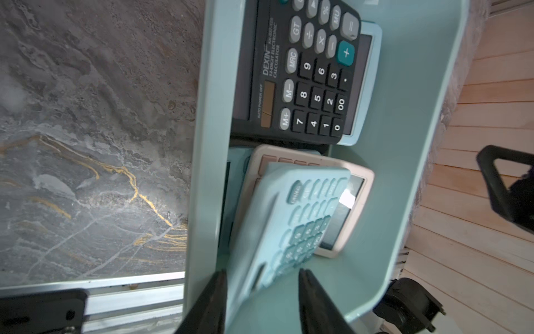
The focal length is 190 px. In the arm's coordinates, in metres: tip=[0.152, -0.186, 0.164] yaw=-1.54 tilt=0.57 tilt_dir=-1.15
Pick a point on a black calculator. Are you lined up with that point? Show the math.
Black calculator: pixel (295, 71)
Spot straight below the gripper: (252, 263)
Gap right in the image: about 0.070 m
Gap up in the image: about 0.108 m
Image right, in the arm's axes = (cos(yaw), sin(yaw)) = (cos(-1.54), sin(-1.54)) = (0.031, -1.000)
Image up, in the arm's axes = (-sin(yaw), cos(yaw)) = (1.000, 0.031)
Move = gap right * image right + gap up * image up = 0.070 * (0.031, -1.000) + 0.108 * (1.000, 0.031) = (0.110, -0.067) m
New position = tip + move = (0.152, -0.186) + (0.110, -0.067) = (0.262, -0.253) m
Distance to move = sqrt(0.110^2 + (-0.067)^2) = 0.129 m
Lined up (within 0.02 m)? 0.129 >= 0.02, so no
